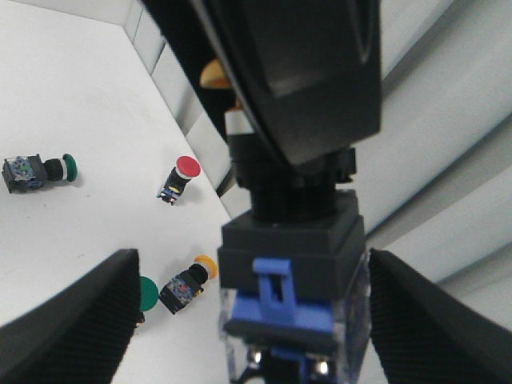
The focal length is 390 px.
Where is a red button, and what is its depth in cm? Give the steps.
Position in the image: (189, 167)
Edge pixels: (176, 162), (200, 170)
Apparent size = sqrt((200 - 176)^2 + (170 - 162)^2) = 25 px
Actual size: about 3.8 cm
Distance = focal length * actual size / apparent size = 390 * 3.8 / 25 = 59.3 cm
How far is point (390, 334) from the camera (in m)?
0.099
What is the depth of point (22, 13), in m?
0.698
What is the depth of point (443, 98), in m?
0.397
